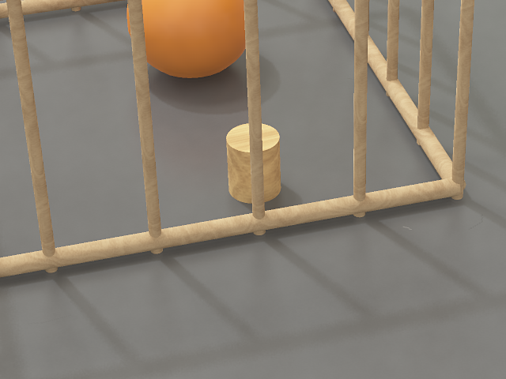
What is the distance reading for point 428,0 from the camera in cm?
73.9

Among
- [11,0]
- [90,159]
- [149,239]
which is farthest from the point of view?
[90,159]

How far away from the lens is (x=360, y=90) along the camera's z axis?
697mm

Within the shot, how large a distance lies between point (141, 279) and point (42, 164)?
0.07 metres

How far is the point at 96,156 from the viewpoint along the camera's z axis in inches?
31.14

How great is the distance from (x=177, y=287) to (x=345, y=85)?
0.20 meters

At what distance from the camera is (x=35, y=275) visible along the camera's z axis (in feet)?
2.33

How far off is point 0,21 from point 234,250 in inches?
10.93

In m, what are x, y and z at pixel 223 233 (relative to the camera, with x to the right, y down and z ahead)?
(-0.014, 0.021, 0.722)

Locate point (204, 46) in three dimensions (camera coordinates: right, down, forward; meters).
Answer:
(-0.027, -0.078, 0.816)

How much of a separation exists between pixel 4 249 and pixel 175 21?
166 millimetres

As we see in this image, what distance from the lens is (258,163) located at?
0.70m

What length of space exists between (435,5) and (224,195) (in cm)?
23.1

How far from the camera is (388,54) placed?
81.5cm

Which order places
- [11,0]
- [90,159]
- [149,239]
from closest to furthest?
1. [11,0]
2. [149,239]
3. [90,159]

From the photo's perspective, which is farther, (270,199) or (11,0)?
(270,199)

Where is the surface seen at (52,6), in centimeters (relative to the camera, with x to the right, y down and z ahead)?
(-12.3, -11.2, 91.6)

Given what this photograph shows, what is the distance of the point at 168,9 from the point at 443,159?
172 millimetres

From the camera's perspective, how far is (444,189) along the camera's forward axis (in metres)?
0.74

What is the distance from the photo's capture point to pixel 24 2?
913mm

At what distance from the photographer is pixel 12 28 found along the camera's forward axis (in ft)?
2.08

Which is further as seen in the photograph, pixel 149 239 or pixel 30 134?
pixel 149 239
